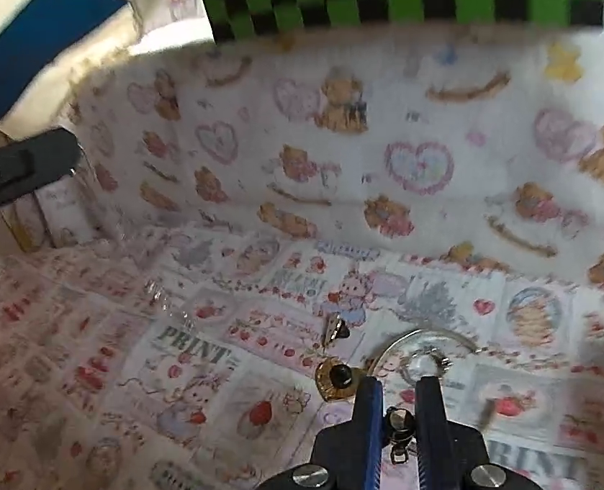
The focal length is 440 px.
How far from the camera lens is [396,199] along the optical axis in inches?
9.27

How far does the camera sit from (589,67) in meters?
0.14

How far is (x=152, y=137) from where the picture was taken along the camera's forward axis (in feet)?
1.02

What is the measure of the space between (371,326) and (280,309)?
5.3 centimetres

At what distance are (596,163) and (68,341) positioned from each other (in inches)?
13.41

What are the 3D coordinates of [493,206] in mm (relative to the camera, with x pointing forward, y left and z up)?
(207, -95, 20)

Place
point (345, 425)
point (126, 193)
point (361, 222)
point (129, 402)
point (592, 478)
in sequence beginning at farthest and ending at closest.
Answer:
point (126, 193), point (361, 222), point (129, 402), point (592, 478), point (345, 425)

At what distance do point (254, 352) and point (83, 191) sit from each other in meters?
0.31

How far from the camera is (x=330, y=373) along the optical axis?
20.2 cm

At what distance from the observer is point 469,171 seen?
0.663 ft

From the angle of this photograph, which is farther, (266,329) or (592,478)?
(266,329)

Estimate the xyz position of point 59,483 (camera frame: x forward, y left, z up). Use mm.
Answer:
(189, 140, -122)

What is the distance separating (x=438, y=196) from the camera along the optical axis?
0.724 ft

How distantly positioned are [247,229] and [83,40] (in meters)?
0.19

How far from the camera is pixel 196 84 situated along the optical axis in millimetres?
255

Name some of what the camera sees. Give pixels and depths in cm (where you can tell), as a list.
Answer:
- small pendant (335, 329): 22.5 cm
- silver hoop (432, 353)
- small dark earring (398, 424): 10.5 cm

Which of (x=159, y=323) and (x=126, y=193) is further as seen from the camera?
(x=126, y=193)

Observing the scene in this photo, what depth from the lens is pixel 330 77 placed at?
0.677 ft
